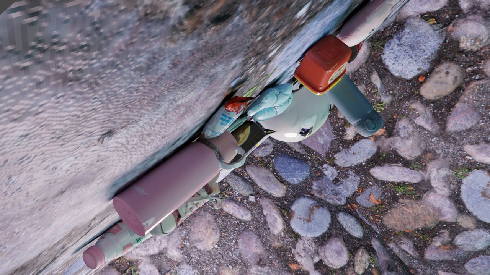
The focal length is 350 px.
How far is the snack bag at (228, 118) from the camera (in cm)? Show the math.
Edge pixels: (244, 96), (204, 138)
Physical span parallel to the image plane ≈ 8.1 cm
Span in pixels = √((244 - 204)² + (138 - 96)²) = 58 px
Distance = focal length × physical span / span in pixels = 350 × 8.1 / 58 = 48.9 cm
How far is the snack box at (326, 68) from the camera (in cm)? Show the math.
Edge pixels: (342, 41), (306, 87)
Physical span parallel to the image plane ≈ 11.0 cm
Span in pixels = √((342 - 306)² + (87 - 41)²) = 58 px
Distance = focal length × physical span / span in pixels = 350 × 11.0 / 58 = 66.4 cm
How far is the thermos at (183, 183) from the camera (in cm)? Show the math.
Edge pixels: (122, 221), (234, 139)
Physical span parallel to the image plane ≈ 20.3 cm
Span in pixels = √((234 - 122)² + (221 - 139)²) = 139 px
Distance = focal length × physical span / span in pixels = 350 × 20.3 / 139 = 51.1 cm
